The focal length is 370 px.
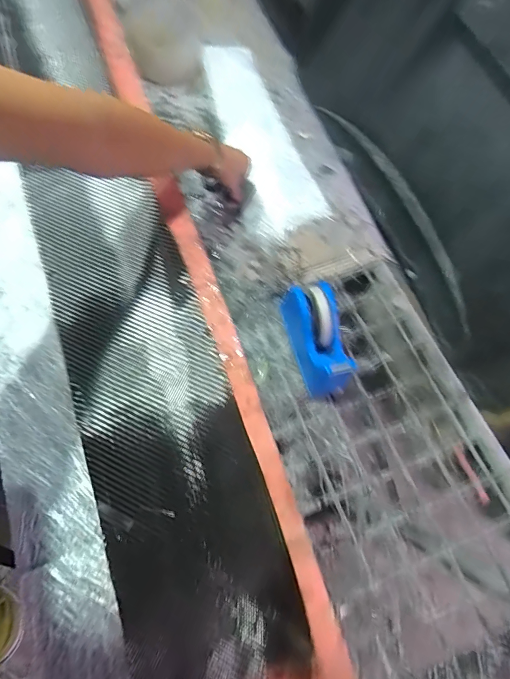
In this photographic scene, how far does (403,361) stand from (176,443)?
0.379 m

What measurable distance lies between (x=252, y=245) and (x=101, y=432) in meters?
0.396

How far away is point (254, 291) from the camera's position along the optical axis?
0.626 meters

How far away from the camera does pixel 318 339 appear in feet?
1.748

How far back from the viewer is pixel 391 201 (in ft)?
4.186

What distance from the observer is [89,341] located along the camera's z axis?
1.552 ft

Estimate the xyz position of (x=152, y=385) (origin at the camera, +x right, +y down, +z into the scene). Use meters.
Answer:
(-0.126, 0.057, 0.451)

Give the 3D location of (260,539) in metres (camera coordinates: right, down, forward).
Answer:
(0.005, 0.213, 0.387)

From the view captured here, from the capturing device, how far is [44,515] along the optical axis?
408mm

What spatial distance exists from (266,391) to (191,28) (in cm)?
84.7

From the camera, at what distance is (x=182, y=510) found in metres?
0.402

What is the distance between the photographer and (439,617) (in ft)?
1.424

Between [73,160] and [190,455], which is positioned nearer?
[73,160]

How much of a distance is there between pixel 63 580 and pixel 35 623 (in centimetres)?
4.6

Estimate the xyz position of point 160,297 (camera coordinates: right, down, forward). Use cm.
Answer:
(-12.3, -5.5, 47.5)

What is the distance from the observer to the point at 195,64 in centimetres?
81.4

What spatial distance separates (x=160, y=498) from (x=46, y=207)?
0.444 meters

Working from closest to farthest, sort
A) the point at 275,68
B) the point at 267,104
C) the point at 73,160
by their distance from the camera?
the point at 73,160, the point at 267,104, the point at 275,68

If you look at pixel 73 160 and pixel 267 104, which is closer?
pixel 73 160

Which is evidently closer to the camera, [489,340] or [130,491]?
[130,491]

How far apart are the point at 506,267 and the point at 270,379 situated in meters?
0.929

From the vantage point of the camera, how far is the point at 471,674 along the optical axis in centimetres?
40.8

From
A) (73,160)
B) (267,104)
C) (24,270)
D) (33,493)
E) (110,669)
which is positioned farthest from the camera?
(267,104)
